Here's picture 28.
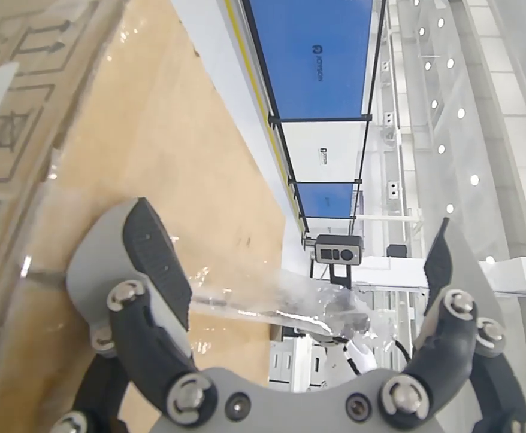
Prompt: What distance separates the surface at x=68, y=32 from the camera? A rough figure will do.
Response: 101 millimeters

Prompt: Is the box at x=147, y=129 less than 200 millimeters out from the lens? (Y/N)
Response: Y

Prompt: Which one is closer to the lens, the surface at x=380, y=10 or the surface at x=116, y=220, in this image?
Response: the surface at x=116, y=220

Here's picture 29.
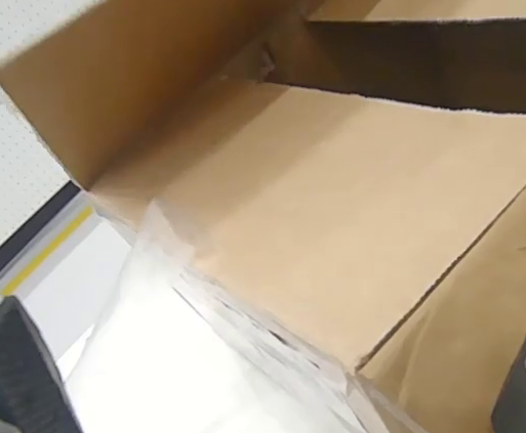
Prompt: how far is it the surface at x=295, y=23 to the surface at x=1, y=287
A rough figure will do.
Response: 2307 millimeters

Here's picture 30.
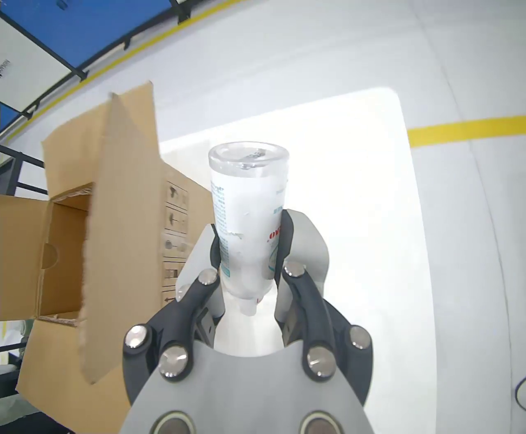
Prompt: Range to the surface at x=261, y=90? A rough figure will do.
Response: 1291 millimeters

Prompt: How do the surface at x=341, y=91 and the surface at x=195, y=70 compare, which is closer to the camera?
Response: the surface at x=341, y=91

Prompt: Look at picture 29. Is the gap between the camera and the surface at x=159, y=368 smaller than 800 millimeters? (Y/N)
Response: Y

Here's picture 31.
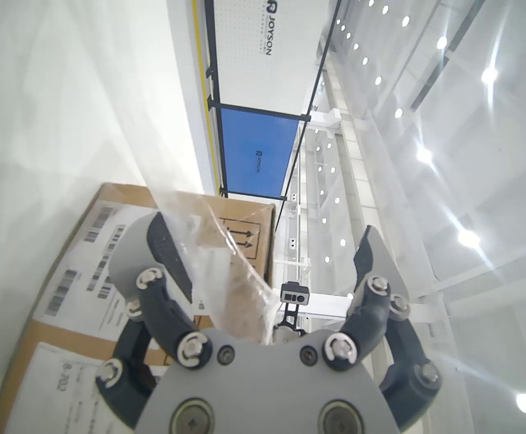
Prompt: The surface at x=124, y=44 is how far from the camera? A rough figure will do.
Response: 171 millimeters

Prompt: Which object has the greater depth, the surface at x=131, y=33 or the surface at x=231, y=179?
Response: the surface at x=231, y=179

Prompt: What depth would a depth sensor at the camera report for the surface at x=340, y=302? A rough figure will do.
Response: 6585 millimeters

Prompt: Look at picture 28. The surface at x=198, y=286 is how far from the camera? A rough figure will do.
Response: 147 millimeters

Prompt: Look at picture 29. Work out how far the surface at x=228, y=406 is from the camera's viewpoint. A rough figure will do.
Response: 346 millimeters

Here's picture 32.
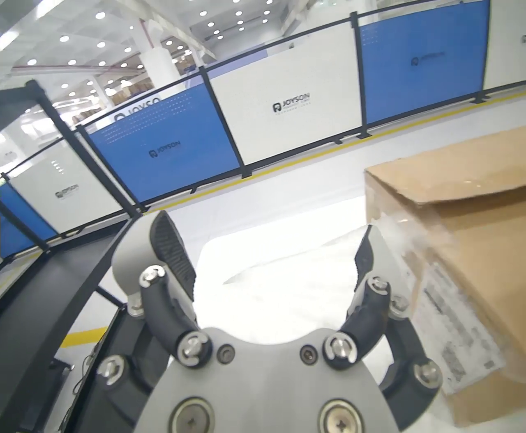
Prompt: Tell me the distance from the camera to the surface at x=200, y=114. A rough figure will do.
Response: 2065 millimeters

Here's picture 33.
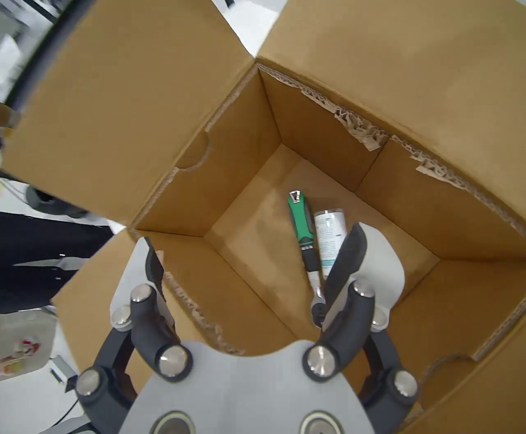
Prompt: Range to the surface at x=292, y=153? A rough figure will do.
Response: 332 millimeters

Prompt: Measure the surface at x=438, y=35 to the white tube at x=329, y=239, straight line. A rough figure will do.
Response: 219 millimeters

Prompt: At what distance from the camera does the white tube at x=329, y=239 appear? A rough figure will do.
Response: 264 millimeters

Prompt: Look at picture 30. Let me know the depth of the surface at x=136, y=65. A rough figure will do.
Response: 1868 millimeters

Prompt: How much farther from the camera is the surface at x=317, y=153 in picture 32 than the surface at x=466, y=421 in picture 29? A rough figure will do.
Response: 2204 millimeters

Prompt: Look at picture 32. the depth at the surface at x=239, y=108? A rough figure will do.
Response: 2078 millimeters

